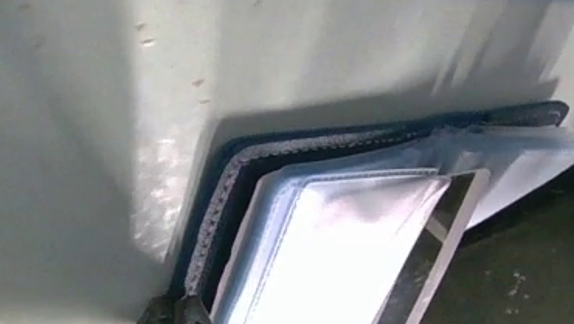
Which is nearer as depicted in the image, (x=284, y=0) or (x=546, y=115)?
(x=284, y=0)

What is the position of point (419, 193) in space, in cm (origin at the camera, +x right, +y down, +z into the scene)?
(3.3, 0.8, 17.7)

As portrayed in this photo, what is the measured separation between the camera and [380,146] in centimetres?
17.1

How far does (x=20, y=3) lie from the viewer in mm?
86

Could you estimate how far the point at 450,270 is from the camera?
0.201 meters

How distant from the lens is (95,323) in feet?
0.433

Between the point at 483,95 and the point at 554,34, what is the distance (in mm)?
32

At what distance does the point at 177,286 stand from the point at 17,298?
1.59 inches

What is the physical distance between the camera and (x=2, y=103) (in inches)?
3.58

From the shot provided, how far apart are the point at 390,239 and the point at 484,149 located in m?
0.037

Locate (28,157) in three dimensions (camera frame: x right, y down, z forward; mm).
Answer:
(-40, -1, 99)

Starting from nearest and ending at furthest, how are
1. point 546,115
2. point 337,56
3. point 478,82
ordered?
point 337,56 < point 478,82 < point 546,115

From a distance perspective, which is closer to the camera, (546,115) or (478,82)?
(478,82)

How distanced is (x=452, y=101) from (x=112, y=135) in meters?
0.112

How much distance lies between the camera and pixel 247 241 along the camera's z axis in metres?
0.143

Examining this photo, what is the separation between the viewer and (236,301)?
0.150m

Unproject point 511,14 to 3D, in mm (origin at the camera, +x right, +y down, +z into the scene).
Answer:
(57, -38, 190)

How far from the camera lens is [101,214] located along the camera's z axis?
117 millimetres

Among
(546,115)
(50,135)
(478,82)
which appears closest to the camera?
(50,135)

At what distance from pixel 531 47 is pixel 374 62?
0.250 ft

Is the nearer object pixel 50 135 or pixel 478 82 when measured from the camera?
pixel 50 135

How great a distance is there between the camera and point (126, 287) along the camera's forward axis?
0.133 m

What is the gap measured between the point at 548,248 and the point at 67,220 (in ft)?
0.448
